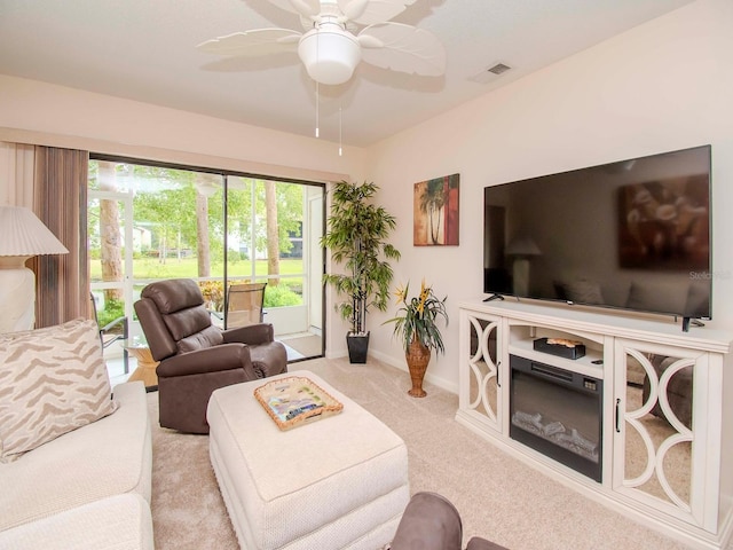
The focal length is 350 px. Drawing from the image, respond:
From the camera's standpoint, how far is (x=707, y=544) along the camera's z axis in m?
1.47

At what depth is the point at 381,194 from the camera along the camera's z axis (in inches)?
163

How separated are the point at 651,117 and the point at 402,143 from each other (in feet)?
7.42

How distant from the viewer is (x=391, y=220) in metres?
3.93

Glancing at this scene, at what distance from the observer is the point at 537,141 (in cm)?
253

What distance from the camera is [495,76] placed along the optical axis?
2.55m

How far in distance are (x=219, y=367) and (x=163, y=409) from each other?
0.55 m

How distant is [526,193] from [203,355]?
2.41 metres

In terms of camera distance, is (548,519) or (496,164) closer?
(548,519)

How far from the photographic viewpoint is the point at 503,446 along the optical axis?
2246 mm

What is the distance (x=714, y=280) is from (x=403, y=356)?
8.63 feet

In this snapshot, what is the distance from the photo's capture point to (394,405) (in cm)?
291

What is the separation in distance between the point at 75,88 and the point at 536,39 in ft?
11.3

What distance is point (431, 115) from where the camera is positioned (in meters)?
3.34

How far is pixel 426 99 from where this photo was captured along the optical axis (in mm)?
2965

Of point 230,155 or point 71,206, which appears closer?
point 71,206

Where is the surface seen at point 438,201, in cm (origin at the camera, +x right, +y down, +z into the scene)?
(69, -71, 334)

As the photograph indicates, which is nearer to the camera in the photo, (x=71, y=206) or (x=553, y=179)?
(x=553, y=179)

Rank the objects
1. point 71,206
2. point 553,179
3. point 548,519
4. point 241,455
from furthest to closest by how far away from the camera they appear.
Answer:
point 71,206
point 553,179
point 548,519
point 241,455

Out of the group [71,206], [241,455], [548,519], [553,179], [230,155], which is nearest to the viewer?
[241,455]

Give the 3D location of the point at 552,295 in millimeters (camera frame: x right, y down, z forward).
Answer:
(1178, 127, 2197)

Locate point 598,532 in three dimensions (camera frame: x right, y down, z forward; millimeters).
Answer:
(1058, 1173, 1584)

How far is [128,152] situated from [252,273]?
1.60 metres
